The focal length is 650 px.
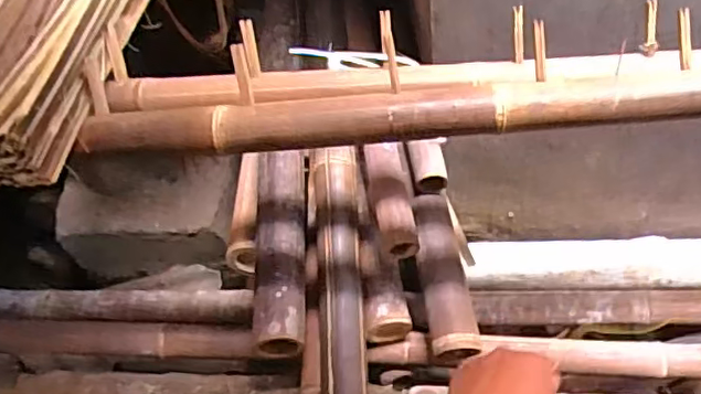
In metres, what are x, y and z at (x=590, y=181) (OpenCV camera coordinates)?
(0.509, -0.032, 1.332)

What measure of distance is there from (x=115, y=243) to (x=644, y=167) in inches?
59.74

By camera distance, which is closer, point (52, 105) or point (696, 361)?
point (52, 105)

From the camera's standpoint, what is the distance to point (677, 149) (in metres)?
1.177

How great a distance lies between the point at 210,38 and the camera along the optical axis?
1632mm

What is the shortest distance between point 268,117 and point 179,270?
1292 mm

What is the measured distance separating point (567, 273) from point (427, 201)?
414 mm

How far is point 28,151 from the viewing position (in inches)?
30.26

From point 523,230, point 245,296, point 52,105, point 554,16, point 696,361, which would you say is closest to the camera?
point 52,105

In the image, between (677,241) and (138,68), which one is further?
(138,68)

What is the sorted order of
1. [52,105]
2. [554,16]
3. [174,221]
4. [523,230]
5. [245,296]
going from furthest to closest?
1. [174,221]
2. [523,230]
3. [245,296]
4. [554,16]
5. [52,105]

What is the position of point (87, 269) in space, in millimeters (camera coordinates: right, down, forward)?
(-783, 219, 2106)

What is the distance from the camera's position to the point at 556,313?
1211 mm

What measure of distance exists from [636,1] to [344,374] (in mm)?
765

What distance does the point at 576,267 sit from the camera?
140.7 centimetres

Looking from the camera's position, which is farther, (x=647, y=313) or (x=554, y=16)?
(x=647, y=313)

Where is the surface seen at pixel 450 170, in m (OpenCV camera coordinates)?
(0.220, -0.058, 1.399)

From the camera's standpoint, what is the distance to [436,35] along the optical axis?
3.460 feet

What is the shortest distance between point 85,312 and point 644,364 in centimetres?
108.3

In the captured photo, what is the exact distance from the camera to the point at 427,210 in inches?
47.11

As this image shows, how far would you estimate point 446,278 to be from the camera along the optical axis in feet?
3.737

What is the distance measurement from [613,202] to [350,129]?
79.1 cm

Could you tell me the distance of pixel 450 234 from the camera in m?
1.172
